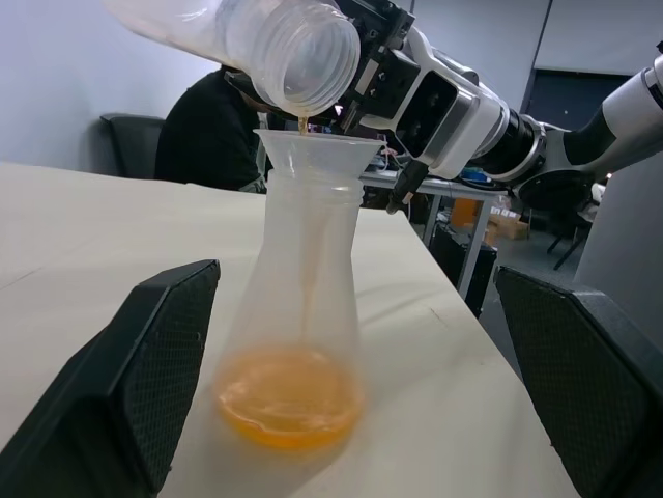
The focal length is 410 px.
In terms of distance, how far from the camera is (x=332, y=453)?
0.216 metres

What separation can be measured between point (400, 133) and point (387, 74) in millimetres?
46

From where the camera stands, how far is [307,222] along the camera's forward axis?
17.2 centimetres

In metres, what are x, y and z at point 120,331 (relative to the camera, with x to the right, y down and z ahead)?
(-0.033, 0.013, 0.064)

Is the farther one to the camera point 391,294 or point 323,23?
point 391,294

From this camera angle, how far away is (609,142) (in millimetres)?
326

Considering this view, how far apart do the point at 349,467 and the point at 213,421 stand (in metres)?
0.078

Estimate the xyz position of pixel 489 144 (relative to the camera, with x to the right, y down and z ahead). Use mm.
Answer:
(118, -79, 303)

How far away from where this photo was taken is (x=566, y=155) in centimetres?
34.2

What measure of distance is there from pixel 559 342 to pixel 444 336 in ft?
0.980

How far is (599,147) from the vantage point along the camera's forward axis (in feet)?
1.082

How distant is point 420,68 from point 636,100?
0.203 metres

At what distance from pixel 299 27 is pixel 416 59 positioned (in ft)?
0.304

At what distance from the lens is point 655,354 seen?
63mm

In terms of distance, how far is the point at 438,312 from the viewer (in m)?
0.405

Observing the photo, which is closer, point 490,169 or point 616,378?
point 616,378

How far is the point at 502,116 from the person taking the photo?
0.285 metres

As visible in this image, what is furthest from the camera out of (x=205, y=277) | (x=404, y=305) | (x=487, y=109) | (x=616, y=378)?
(x=404, y=305)

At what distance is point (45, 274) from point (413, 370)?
0.335m

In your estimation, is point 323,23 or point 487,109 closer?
point 323,23

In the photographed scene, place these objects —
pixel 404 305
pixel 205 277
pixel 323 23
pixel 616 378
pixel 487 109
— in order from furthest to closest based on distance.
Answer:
pixel 404 305 > pixel 487 109 > pixel 323 23 > pixel 205 277 > pixel 616 378

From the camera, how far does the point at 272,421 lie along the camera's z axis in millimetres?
210

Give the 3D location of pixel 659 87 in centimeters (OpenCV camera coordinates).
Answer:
(24.3, -12.1, 29.9)
